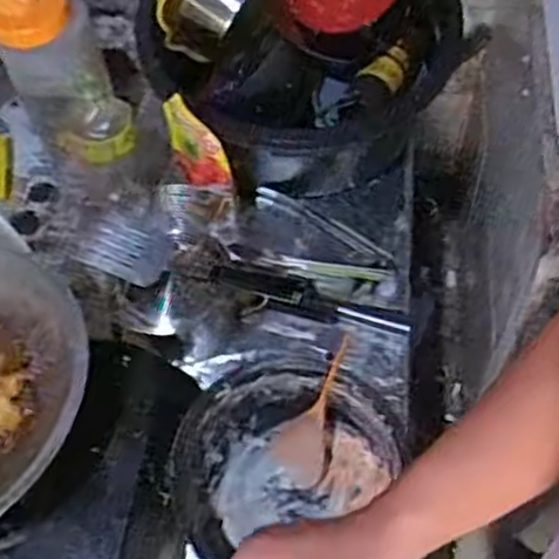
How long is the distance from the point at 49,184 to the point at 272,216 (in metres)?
0.33

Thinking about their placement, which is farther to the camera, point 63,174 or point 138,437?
point 63,174

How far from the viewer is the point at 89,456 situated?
80.6 cm

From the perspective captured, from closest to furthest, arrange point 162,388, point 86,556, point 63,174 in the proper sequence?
1. point 86,556
2. point 162,388
3. point 63,174

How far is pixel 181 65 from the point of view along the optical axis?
1021mm

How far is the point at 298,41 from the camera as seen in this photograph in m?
1.00

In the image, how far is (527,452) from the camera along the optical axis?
46.2 cm

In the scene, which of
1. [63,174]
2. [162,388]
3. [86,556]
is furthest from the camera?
[63,174]

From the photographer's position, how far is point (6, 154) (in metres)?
1.13

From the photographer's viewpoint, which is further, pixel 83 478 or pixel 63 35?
pixel 63 35

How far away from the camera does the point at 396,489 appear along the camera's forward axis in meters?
0.47

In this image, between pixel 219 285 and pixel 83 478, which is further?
pixel 219 285

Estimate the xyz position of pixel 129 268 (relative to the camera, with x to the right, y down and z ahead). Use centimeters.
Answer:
(-16.8, -1.3, 87.8)

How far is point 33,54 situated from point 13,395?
1.339 feet

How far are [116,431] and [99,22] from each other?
72.9 cm

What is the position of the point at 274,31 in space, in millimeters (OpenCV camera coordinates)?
(-6, -325, 991)

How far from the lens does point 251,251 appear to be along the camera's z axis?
102.8 cm

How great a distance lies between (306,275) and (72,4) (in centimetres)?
43.9

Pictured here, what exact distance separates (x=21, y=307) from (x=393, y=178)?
20.70 inches

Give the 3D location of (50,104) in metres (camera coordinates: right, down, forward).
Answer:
(-0.282, -0.217, 0.962)

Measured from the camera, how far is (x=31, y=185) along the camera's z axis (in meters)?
1.12

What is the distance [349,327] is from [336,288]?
56 mm

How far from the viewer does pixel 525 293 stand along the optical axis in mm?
981
